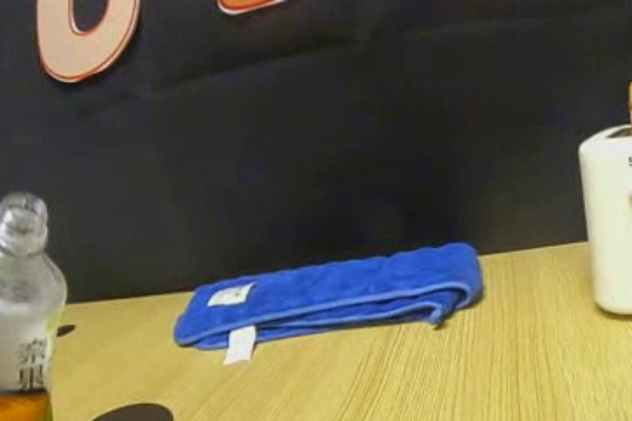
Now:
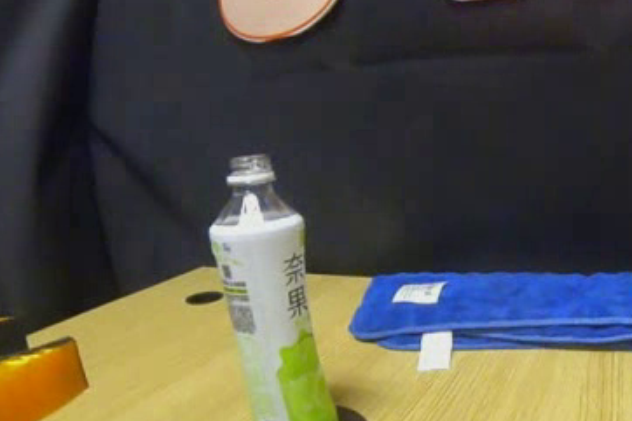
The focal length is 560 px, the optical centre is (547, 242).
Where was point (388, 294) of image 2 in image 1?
[205, 300]
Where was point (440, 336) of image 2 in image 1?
[245, 331]
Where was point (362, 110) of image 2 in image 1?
[166, 132]
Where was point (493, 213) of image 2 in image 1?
[293, 212]
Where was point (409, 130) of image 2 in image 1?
[207, 144]
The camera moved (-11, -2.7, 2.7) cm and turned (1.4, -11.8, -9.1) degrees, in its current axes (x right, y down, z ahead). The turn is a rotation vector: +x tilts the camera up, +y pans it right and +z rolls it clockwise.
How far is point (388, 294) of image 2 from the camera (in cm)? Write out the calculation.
Match in image 1: (205, 300)
Lens distortion: too large to triangulate
Estimated depth ≈ 62.2 cm
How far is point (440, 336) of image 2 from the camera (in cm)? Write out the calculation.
Match in image 1: (245, 331)
Lens distortion: too large to triangulate
Estimated depth ≈ 53.9 cm
